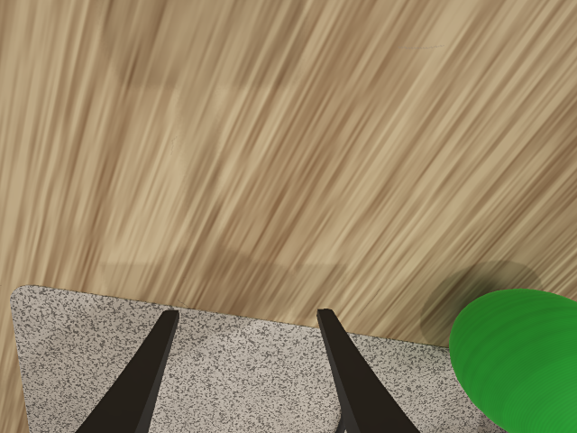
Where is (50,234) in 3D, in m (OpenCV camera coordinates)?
(-0.117, 0.009, 0.134)

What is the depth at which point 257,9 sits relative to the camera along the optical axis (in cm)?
10.9

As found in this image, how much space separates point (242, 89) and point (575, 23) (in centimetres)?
13.0

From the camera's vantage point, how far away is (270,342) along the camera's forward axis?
0.17 meters

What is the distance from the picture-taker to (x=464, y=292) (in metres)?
0.17

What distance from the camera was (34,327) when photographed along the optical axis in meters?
0.15

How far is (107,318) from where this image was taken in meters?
0.16

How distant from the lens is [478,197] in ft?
0.50

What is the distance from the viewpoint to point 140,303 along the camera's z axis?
6.06 inches

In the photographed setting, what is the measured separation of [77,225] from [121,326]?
63mm

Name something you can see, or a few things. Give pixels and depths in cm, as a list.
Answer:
- ball (546, 364): 12.3 cm

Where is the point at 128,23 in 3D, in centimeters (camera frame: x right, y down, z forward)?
(-6.0, -7.2, 10.5)

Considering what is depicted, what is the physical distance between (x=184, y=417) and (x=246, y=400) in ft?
0.15

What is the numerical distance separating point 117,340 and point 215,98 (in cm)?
14.5

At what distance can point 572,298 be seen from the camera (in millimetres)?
184
